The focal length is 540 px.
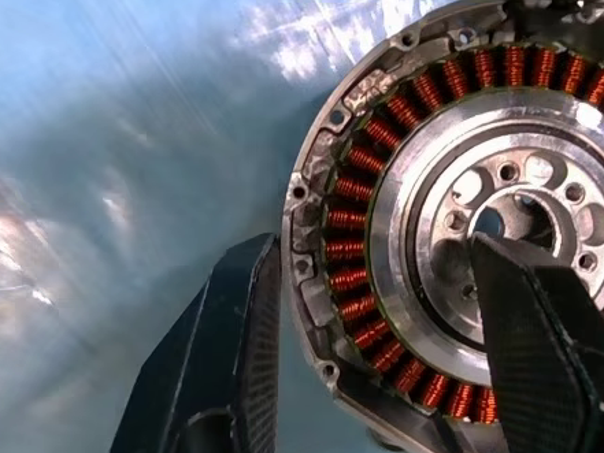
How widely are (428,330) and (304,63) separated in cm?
6.7

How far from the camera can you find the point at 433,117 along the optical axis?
0.10 m

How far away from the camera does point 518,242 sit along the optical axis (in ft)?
0.31

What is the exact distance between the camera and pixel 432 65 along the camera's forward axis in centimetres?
10.3

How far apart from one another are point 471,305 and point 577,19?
0.06 metres

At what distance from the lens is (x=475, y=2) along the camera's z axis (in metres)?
0.10

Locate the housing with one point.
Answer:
(514,229)

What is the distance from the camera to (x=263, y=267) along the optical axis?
8.9 cm

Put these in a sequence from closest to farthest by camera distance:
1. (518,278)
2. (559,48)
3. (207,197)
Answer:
(518,278) → (559,48) → (207,197)

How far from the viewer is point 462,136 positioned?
10.3 centimetres

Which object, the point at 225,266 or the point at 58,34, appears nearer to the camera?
the point at 225,266

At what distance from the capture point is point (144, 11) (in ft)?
0.38

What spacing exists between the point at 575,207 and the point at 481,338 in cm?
3.1

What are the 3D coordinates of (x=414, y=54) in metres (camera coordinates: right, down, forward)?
(0.022, -0.034, 0.103)

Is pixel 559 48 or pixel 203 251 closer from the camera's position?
pixel 559 48

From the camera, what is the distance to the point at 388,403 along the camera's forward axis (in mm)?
106

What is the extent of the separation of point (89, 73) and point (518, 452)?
0.11 metres

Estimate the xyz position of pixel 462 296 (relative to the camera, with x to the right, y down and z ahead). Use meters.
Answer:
(0.031, 0.014, 0.106)
